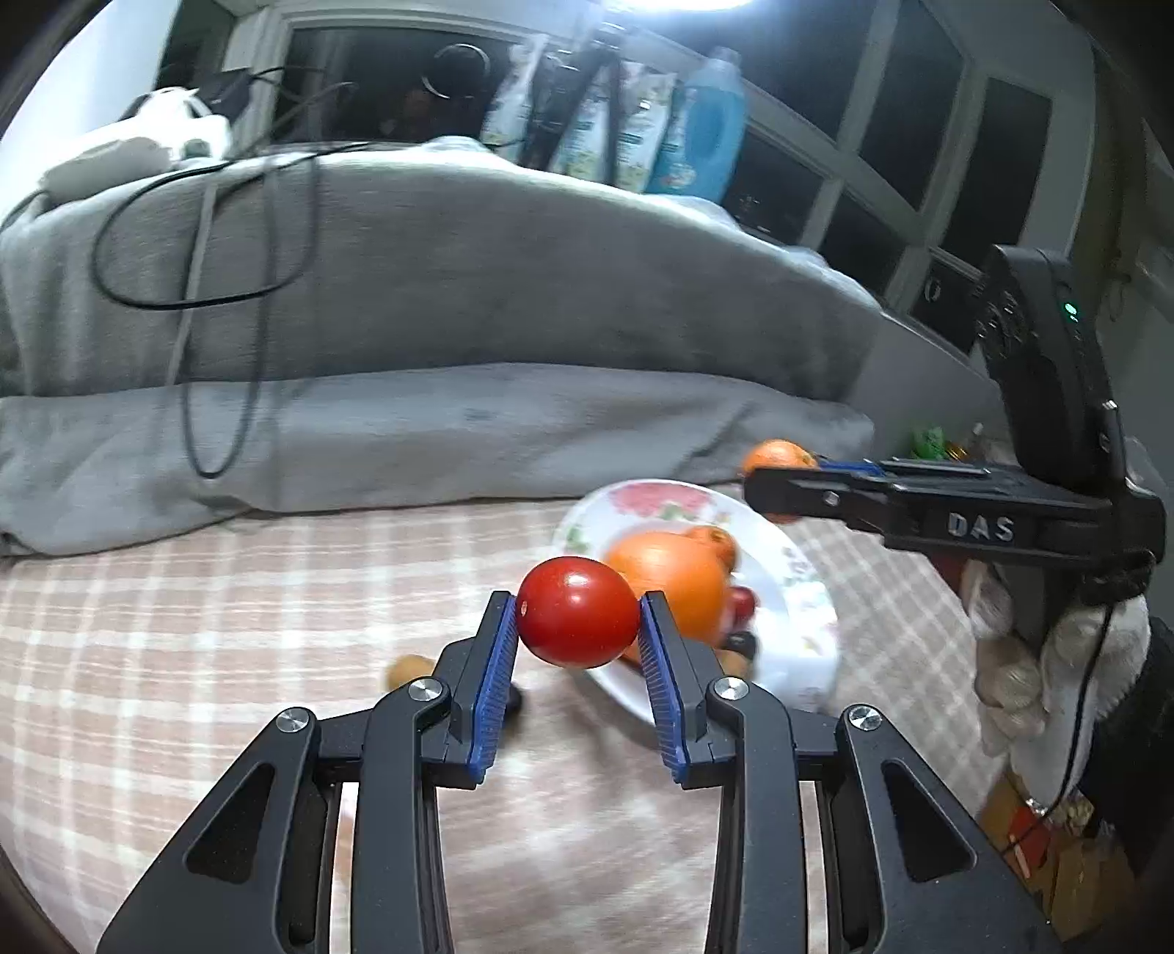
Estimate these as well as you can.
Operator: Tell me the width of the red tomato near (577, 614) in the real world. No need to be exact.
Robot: 32 mm, roughly.
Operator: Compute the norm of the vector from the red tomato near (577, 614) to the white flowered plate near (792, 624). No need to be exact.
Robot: Straight line: 204 mm.
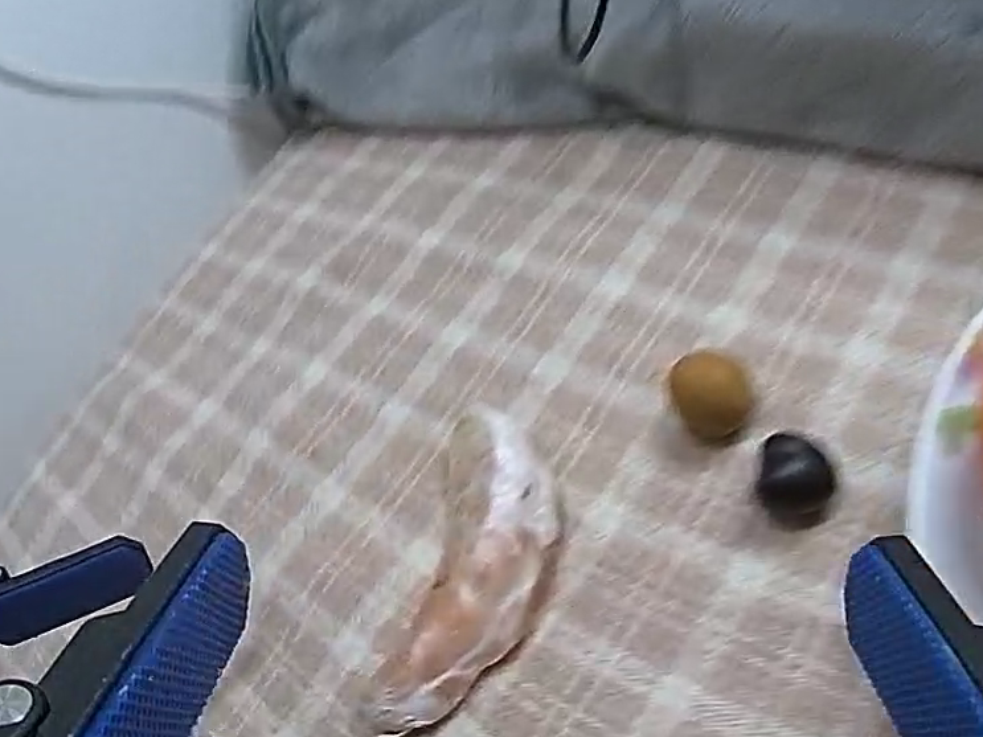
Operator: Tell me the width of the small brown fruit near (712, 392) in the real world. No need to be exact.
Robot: 23 mm, roughly.
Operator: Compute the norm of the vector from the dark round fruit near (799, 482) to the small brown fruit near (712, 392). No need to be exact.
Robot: Straight line: 39 mm.
